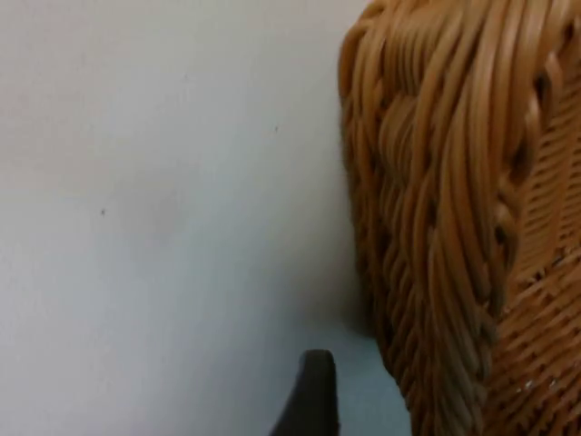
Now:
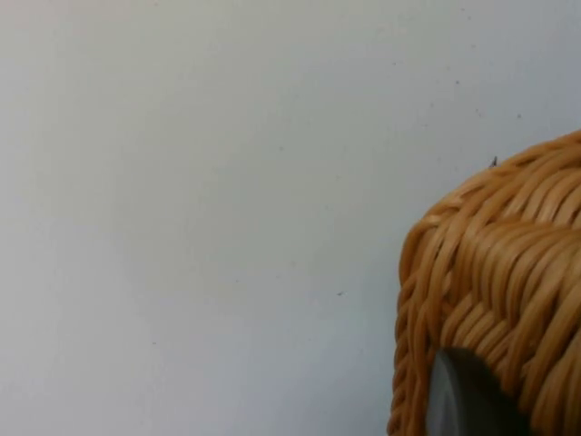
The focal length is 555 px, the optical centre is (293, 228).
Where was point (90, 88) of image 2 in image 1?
out of view
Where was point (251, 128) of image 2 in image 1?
out of view
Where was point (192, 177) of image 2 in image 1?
out of view
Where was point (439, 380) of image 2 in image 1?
on the gripper
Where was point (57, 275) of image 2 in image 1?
out of view
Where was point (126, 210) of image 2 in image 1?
out of view
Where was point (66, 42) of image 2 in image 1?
out of view
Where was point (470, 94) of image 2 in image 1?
out of view
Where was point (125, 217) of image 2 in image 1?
out of view
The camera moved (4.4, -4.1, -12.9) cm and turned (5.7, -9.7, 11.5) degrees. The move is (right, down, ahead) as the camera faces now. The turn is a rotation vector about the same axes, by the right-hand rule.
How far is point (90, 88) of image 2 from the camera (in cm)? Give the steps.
In image 1: out of view, so can't triangulate
Estimated depth ≈ 21.2 cm
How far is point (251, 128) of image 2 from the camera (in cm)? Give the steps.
In image 1: out of view, so can't triangulate
Estimated depth ≈ 25.0 cm
